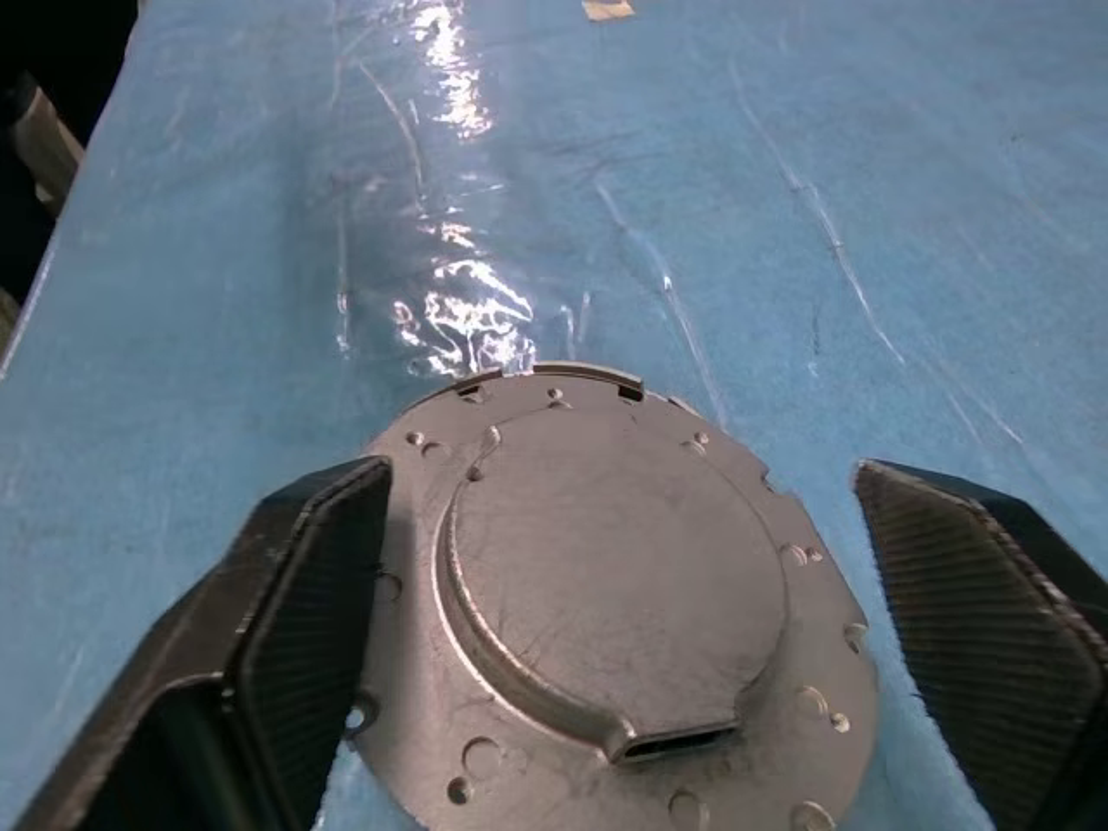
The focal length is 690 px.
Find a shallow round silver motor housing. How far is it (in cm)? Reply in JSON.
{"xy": [617, 632], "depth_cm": 8.4}
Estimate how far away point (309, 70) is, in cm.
36.7
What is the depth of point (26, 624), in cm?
17.5
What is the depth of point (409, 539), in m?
0.10
